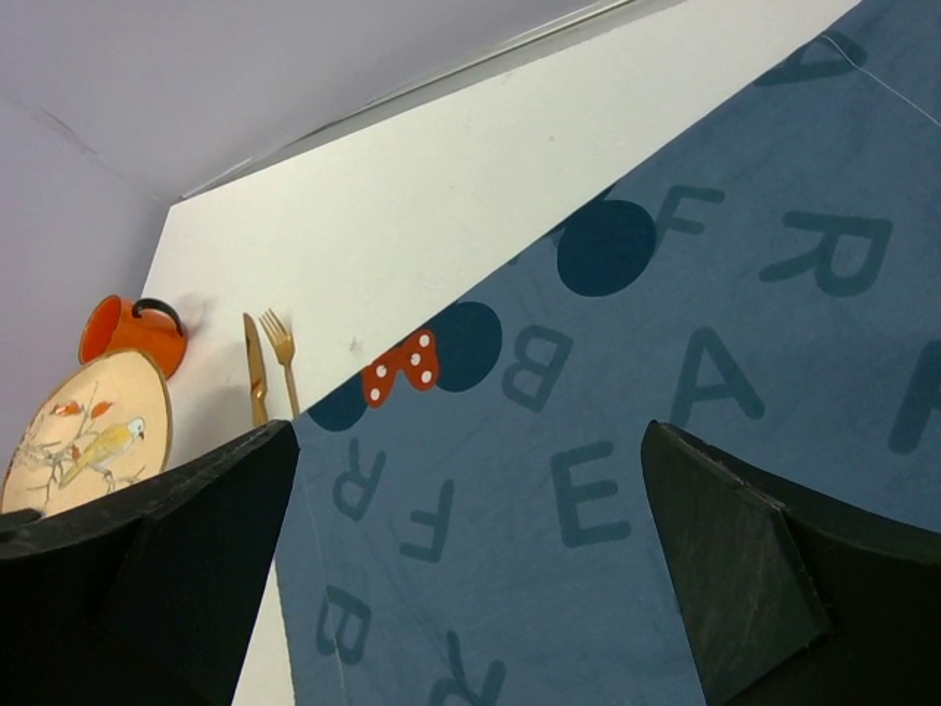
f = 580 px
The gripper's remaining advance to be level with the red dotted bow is 219 mm.
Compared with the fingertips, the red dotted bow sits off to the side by 40 mm left.
